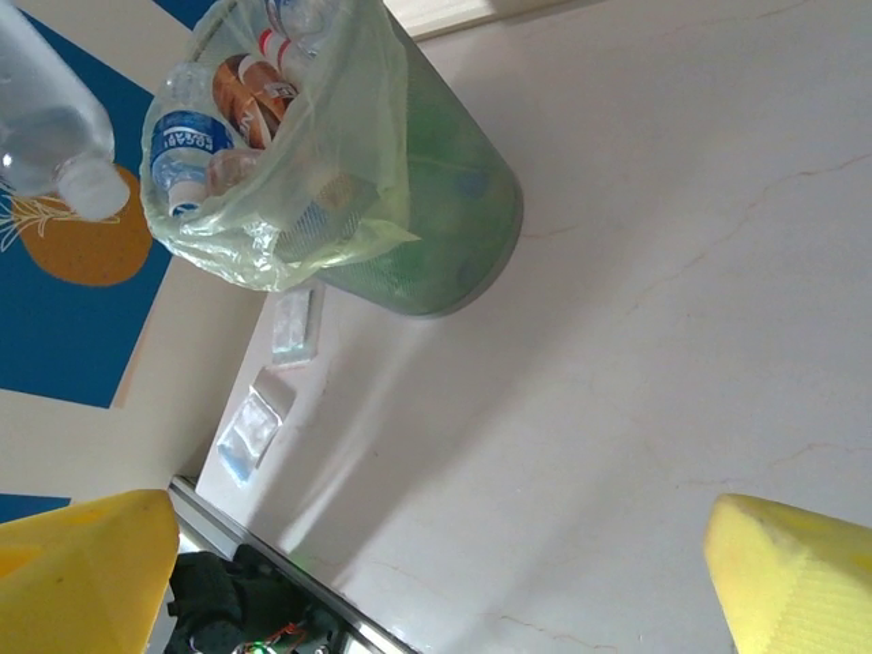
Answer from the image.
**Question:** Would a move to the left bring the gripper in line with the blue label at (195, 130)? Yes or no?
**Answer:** Yes.

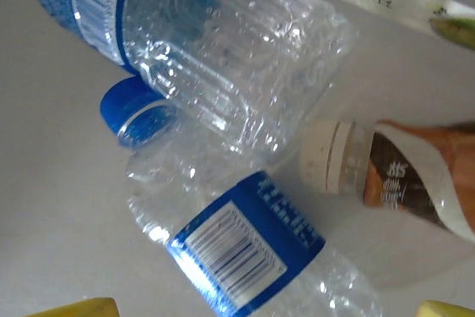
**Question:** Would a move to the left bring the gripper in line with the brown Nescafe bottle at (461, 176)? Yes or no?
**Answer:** No.

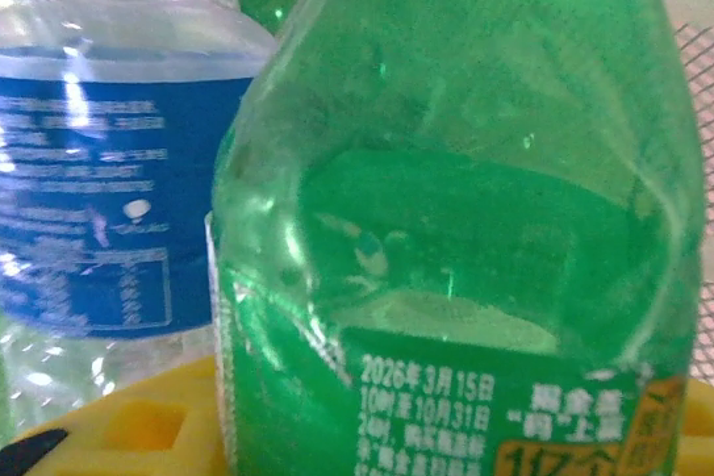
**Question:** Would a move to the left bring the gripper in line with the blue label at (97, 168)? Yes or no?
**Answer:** Yes.

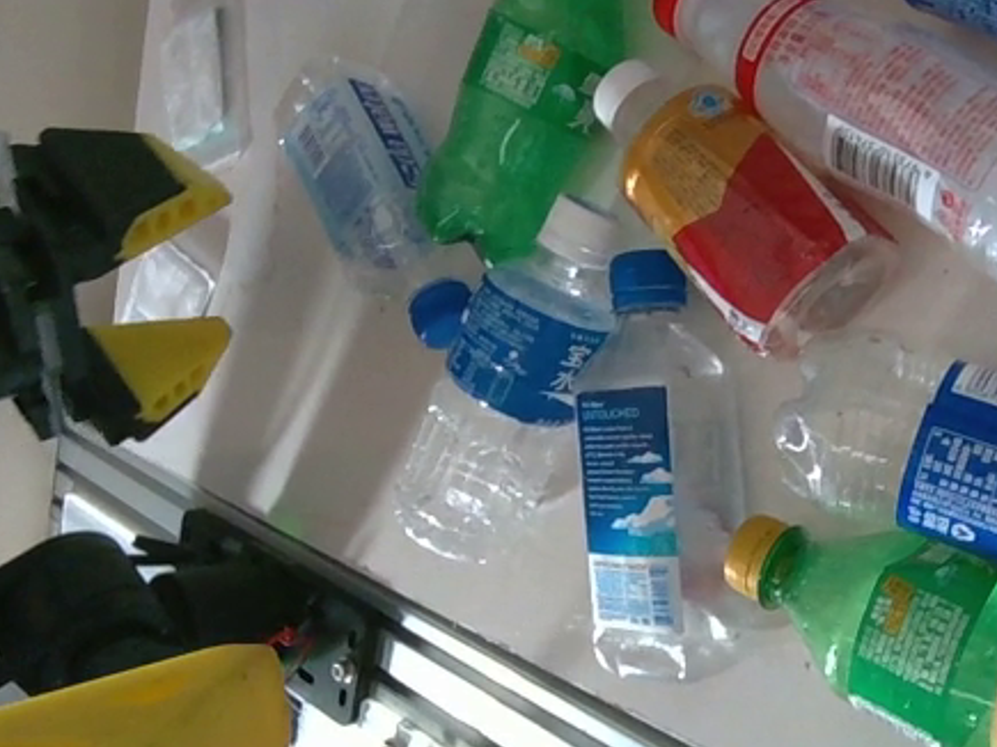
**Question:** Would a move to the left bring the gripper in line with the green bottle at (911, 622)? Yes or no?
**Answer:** No.

